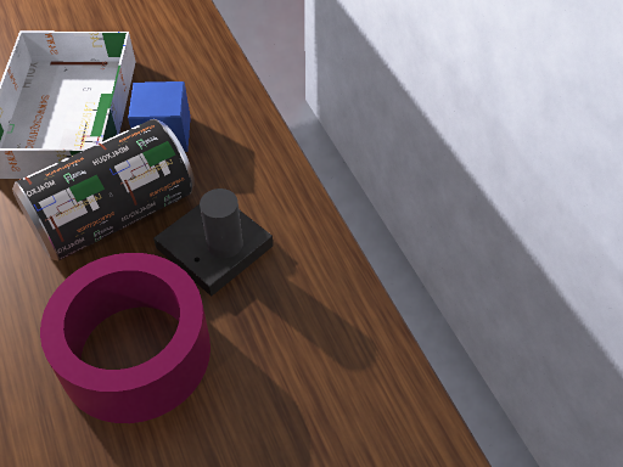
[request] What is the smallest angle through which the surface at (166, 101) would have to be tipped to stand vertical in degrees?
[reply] about 90°
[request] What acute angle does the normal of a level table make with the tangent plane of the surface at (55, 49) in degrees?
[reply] about 0°
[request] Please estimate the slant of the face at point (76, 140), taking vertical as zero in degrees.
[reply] about 90°
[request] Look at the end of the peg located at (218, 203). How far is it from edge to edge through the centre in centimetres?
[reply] about 2.7 cm
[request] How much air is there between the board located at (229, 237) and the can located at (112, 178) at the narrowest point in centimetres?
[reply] about 1.1 cm
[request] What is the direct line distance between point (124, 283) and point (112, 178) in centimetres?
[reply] about 8.1 cm
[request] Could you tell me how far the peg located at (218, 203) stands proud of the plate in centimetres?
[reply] about 4.9 cm
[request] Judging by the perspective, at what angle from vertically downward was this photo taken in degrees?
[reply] about 37°
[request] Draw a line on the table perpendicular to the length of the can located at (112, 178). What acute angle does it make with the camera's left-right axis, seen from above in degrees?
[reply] about 55°
